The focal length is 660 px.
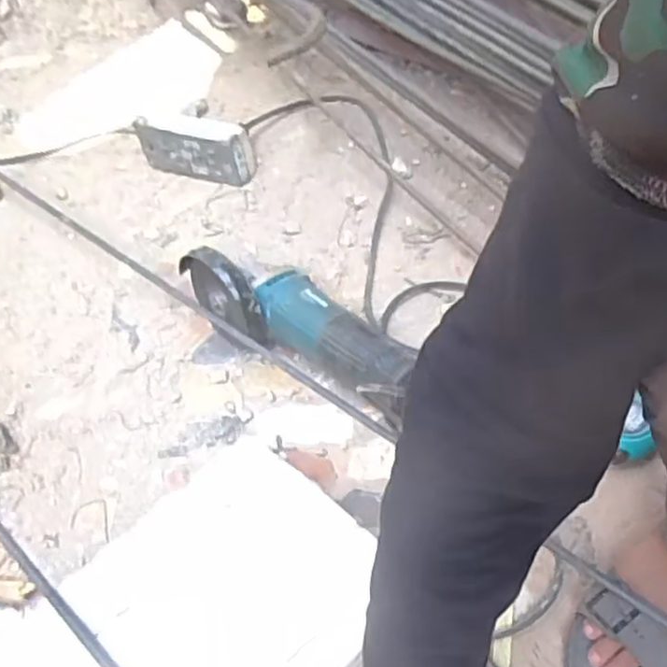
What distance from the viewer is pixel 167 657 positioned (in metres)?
0.453

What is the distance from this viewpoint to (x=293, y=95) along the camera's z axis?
98.4 centimetres

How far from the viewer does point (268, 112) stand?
3.200ft

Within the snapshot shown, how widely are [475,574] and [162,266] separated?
0.635m

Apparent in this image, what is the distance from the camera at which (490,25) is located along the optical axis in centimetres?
82.5

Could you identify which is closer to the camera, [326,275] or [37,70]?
[326,275]

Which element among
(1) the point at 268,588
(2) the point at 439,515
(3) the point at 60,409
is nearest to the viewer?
(2) the point at 439,515

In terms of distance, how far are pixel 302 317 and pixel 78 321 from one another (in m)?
0.285

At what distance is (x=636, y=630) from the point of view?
44.1 centimetres

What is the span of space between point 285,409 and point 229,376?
0.079 metres

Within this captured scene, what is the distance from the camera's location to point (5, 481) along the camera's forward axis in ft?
2.325

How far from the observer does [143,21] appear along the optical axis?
1.194m

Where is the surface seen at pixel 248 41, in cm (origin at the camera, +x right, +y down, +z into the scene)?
(-9.9, -39.1, 109.2)

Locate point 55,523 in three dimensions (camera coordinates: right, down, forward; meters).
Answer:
(-0.257, 0.190, 0.669)

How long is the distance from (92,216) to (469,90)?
1.645 ft

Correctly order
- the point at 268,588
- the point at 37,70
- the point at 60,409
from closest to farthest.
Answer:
1. the point at 268,588
2. the point at 60,409
3. the point at 37,70

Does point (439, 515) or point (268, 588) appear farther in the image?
point (268, 588)

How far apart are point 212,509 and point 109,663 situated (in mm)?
129

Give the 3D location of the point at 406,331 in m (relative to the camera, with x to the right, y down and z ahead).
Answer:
(0.085, 0.005, 0.726)

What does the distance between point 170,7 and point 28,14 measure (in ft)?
0.752

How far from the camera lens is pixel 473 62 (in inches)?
33.09

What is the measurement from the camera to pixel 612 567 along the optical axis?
501 mm
